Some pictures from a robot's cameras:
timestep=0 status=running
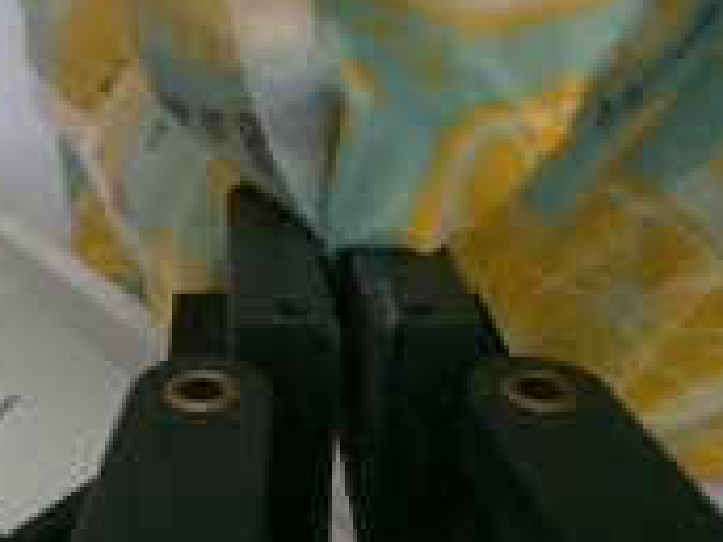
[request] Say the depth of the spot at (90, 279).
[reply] 16.5 centimeters.
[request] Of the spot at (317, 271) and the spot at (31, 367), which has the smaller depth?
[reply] The spot at (317, 271).
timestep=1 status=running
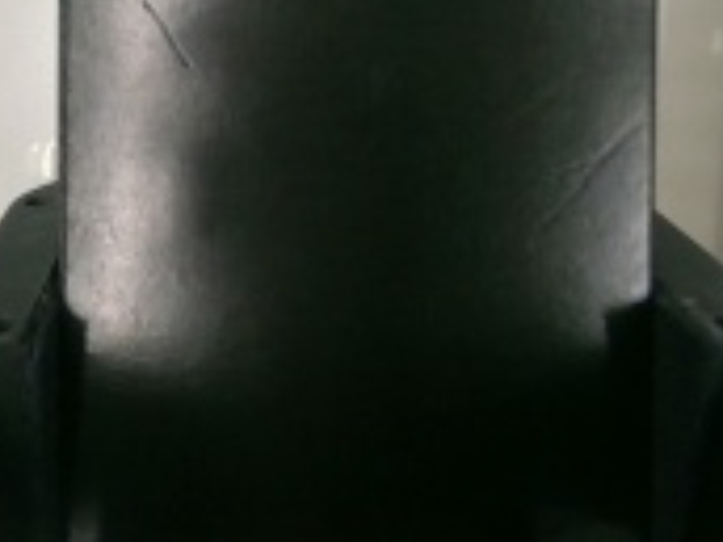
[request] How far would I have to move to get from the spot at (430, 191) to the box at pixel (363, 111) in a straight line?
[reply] 0.9 centimeters.
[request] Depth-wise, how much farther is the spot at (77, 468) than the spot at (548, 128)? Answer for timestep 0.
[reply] 9.1 centimeters.
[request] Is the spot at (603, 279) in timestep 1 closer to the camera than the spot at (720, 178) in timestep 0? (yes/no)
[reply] Yes.
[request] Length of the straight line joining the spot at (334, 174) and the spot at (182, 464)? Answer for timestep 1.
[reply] 2.8 centimeters.
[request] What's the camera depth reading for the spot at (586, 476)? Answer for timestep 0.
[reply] 6.7 centimeters.
